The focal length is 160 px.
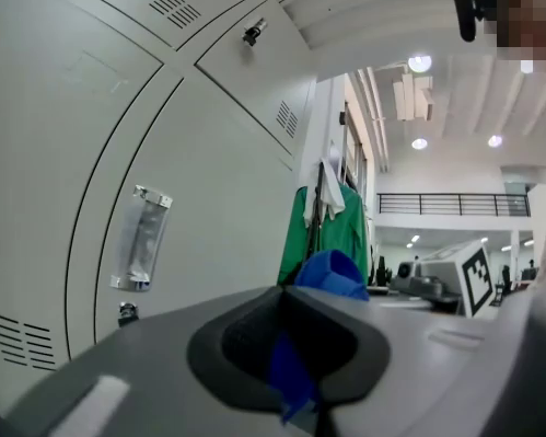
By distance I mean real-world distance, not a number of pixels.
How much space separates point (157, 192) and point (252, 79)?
0.823 feet

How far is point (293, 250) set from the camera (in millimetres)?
966

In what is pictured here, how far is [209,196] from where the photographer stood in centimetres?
21.0

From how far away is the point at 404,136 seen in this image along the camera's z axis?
13.179 feet

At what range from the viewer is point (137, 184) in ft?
0.465

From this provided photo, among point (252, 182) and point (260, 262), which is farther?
point (260, 262)

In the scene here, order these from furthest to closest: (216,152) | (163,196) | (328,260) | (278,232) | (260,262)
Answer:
(278,232) > (260,262) > (216,152) > (163,196) > (328,260)

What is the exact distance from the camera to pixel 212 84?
0.186 metres

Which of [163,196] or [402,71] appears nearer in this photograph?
[163,196]

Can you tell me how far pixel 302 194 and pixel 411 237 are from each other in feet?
20.378

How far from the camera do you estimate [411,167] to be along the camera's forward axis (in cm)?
458.4

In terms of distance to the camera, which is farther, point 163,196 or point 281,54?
point 281,54

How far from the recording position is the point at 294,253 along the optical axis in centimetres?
95.1

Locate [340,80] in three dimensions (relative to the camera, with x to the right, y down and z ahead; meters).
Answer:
(1.147, -2.319, 2.121)

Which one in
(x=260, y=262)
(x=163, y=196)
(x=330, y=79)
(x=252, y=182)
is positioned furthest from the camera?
(x=330, y=79)

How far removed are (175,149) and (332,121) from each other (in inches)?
82.95

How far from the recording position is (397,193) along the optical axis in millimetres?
4873

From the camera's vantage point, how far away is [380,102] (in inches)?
123.43

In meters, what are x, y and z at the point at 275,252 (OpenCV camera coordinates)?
(0.004, 0.068, 0.327)

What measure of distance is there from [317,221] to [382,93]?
15.382 feet

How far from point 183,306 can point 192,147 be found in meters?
0.204

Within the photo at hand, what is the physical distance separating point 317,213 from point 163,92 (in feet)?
2.973

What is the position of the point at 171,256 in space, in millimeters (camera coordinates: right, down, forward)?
(-120, 47, 177)
